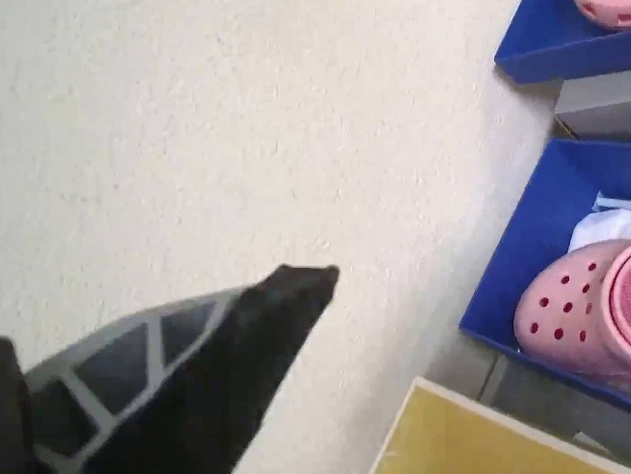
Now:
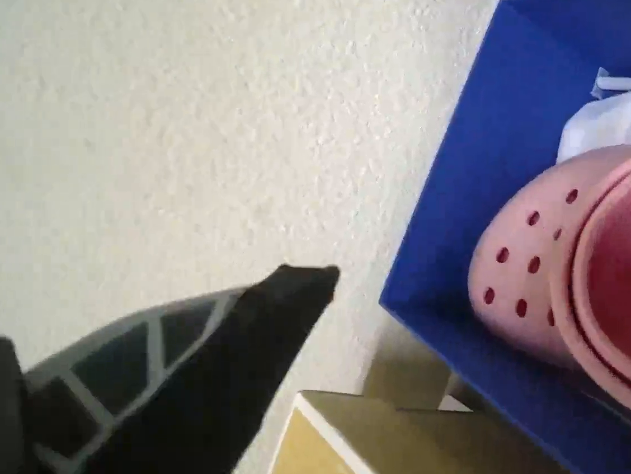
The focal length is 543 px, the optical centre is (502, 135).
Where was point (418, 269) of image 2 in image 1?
[485, 308]
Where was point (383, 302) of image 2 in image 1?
[461, 327]
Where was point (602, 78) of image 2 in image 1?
[600, 199]
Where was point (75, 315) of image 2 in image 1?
hidden
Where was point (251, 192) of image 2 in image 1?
[375, 243]
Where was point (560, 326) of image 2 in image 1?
[608, 325]
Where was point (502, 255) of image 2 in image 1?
[543, 302]
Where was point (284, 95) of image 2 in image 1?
[406, 181]
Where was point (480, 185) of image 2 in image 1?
[526, 258]
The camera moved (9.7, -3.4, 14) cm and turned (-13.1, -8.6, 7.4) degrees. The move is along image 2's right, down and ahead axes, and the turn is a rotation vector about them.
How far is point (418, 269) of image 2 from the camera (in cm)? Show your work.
In image 1: (485, 308)
Lens distortion: small
Corrected for the turn = (485, 308) rotated by (13.1, 8.6, -7.4) degrees = (580, 175)
Disparity in x = 580 - 418 = 162 px
Pixels from centre = 580 - 502 = 78 px
Depth = (focal length * move right - pixels from centre * move ahead) / disparity = (543 * 9.7 - 78 * 14) / 162 = (5267.1 - 1092) / 162 = 4175.1 / 162 = 25.8 cm
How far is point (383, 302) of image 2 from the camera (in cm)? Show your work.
In image 1: (461, 327)
Lens distortion: small
Corrected for the turn = (461, 327) rotated by (13.1, 8.6, -7.4) degrees = (559, 194)
Disparity in x = 559 - 383 = 176 px
Pixels from centre = 559 - 502 = 57 px
Depth = (focal length * move right - pixels from centre * move ahead) / disparity = (543 * 9.7 - 57 * 14) / 176 = (5267.1 - 798) / 176 = 4469.1 / 176 = 25.4 cm
